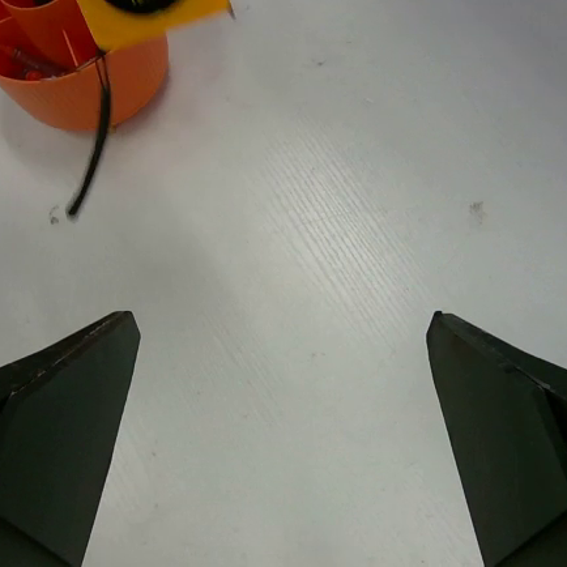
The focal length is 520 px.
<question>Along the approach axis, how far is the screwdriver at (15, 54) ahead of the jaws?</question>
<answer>298 millimeters ahead.</answer>
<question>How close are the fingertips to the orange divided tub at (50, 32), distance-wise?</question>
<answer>The fingertips are 338 millimeters from the orange divided tub at (50, 32).</answer>
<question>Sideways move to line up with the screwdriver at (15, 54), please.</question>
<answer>210 millimeters to the left to line up with the screwdriver at (15, 54).</answer>
